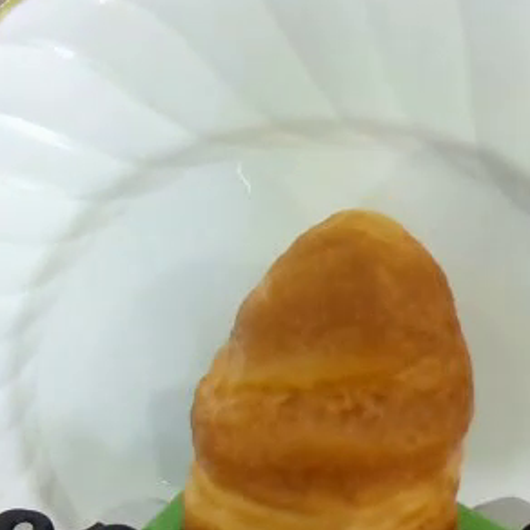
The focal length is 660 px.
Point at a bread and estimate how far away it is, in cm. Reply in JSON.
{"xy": [327, 423], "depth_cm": 8.9}
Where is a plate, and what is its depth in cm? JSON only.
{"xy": [57, 186], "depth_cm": 11.9}
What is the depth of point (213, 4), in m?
0.103
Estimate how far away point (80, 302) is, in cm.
13.1
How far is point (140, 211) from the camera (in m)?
0.122
